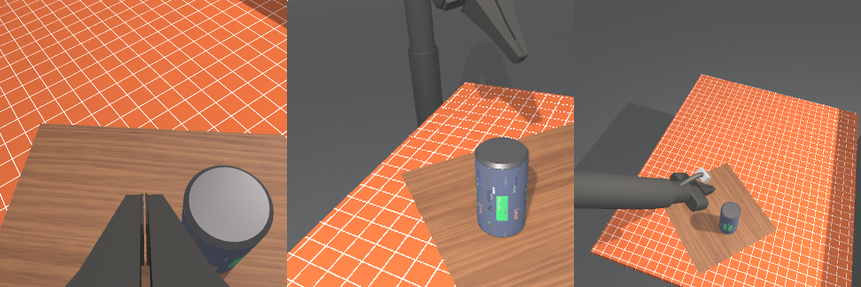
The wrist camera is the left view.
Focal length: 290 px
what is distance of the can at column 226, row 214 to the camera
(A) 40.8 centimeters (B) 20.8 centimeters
(B)
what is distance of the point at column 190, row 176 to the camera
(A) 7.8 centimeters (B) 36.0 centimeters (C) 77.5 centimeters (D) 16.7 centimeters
(B)
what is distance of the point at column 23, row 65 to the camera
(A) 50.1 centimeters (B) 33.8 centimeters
(A)
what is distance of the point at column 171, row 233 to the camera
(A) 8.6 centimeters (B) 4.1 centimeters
(A)
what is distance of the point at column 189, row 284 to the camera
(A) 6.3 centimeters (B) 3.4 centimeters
(A)
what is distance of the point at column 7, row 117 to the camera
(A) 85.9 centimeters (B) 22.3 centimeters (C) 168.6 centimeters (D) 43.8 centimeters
(D)
